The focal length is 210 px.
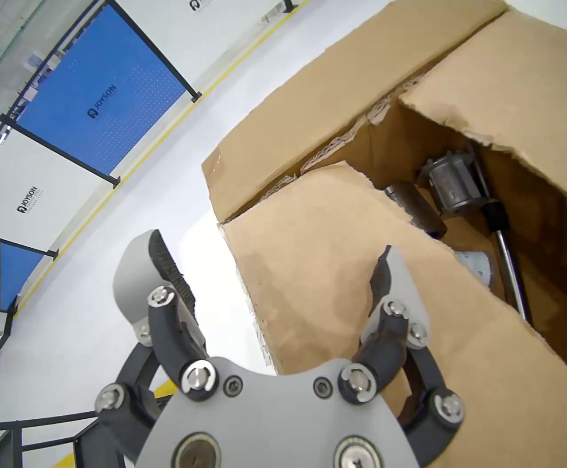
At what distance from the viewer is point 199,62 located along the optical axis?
2165mm

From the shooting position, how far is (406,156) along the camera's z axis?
0.737ft

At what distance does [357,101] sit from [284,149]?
7.0cm

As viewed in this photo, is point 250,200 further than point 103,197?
No

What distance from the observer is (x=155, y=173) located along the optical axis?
2093mm

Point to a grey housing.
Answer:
(451, 184)

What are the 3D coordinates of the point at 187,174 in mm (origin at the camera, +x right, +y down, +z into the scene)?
(-755, -551, 1807)

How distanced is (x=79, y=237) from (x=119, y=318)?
5.312ft

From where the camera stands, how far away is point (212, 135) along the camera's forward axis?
1.854 m

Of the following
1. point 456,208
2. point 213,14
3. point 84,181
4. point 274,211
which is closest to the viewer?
point 274,211

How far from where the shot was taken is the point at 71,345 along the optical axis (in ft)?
5.577

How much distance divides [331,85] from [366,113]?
0.167ft

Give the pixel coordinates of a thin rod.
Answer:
(508, 258)

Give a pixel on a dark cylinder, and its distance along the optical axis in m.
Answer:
(415, 206), 0.226 m

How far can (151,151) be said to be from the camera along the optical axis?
7.705 feet

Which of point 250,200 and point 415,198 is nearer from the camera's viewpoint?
point 250,200

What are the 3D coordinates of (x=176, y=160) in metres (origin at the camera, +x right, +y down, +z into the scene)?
(-0.930, -0.743, 1.986)

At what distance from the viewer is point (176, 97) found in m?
2.276

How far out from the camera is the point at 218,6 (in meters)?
1.925

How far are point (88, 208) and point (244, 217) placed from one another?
328.2 centimetres
